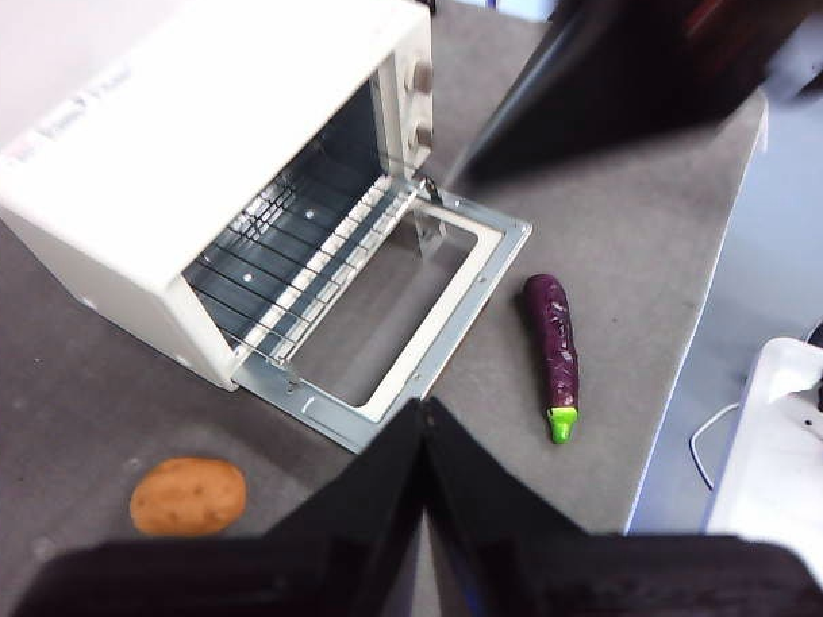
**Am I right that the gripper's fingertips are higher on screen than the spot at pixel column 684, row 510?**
Yes.

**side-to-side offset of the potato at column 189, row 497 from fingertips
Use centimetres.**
About 18.9 cm to the left, I think.

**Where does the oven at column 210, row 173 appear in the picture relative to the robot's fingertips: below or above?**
The oven at column 210, row 173 appears above the robot's fingertips in the picture.

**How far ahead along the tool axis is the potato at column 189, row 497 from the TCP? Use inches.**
12.0 in.

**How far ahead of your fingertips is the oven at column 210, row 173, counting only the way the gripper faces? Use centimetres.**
Approx. 36.6 cm.

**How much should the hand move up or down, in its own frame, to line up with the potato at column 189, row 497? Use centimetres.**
Move 25.7 cm down.

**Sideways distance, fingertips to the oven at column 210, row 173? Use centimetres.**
16.2 cm to the left, more or less.

